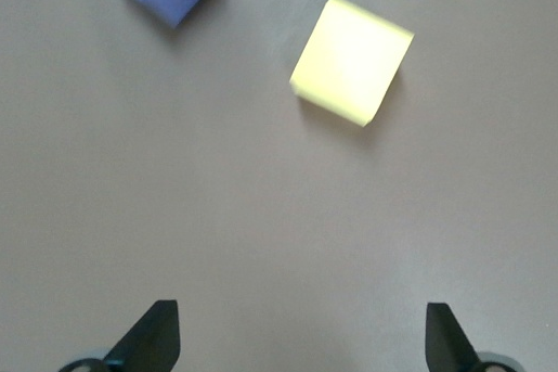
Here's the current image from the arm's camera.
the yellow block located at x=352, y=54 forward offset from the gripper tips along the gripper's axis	5.1 inches
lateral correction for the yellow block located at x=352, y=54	right
